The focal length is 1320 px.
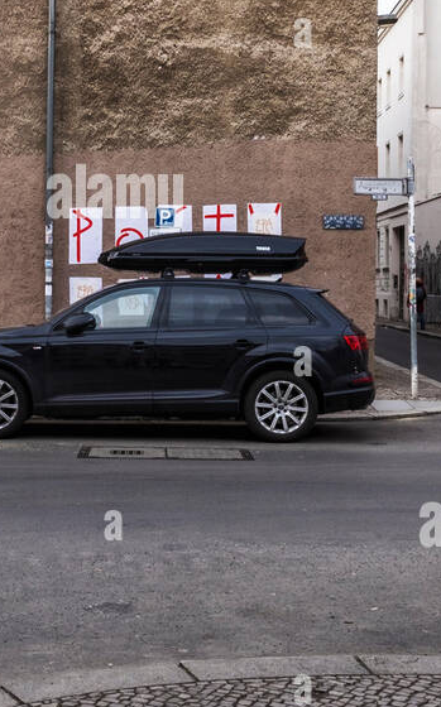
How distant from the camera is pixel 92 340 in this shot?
13.6 m

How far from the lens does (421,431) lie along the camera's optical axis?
1516cm

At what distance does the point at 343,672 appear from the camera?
5.45 metres

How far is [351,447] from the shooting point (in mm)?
13500

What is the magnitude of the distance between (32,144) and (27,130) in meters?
0.22

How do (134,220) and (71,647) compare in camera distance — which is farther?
(134,220)

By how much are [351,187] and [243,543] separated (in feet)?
38.7

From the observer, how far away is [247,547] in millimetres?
7989

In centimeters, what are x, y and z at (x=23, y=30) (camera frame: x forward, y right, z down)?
(1891, -287, -471)

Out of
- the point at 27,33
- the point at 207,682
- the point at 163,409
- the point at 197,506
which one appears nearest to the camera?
the point at 207,682

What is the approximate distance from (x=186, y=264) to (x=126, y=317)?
7.51 ft

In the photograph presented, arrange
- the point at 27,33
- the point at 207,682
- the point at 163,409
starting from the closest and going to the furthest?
the point at 207,682 → the point at 163,409 → the point at 27,33

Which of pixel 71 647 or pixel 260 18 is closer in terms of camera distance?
pixel 71 647

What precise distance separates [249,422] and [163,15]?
7.76 meters

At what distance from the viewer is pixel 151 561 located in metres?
7.53

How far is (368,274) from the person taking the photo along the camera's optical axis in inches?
758

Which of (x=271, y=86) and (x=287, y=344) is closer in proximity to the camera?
(x=287, y=344)

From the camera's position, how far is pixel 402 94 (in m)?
52.5

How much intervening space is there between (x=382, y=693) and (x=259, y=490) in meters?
5.07

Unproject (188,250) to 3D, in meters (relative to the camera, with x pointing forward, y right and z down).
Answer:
(15.65, -0.38, -1.22)

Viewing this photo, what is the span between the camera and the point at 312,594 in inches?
271

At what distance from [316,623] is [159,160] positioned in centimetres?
1345

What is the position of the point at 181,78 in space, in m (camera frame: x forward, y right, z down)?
(19.09, -0.56, -4.01)
